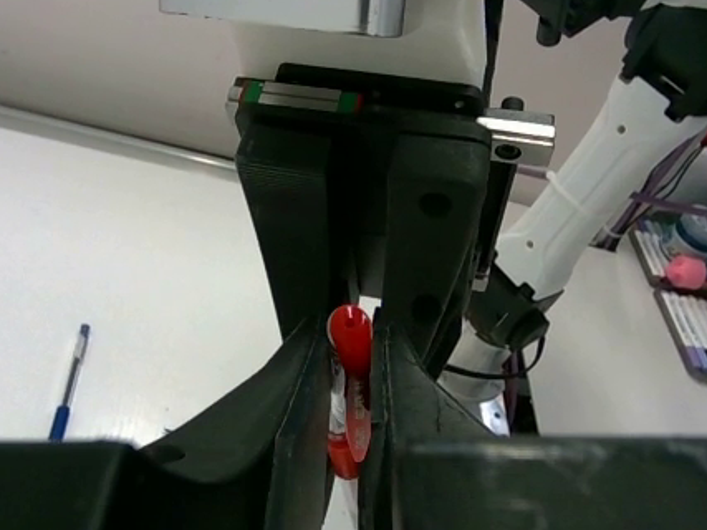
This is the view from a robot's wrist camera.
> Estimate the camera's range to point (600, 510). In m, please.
roughly 0.032 metres
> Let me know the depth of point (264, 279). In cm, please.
roughly 70.1 centimetres
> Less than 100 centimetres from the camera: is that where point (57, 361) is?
yes
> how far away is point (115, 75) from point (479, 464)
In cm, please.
roughly 85.2 centimetres
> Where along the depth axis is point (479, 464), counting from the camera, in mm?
roughly 33 millimetres
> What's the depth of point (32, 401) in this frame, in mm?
roughly 540 millimetres
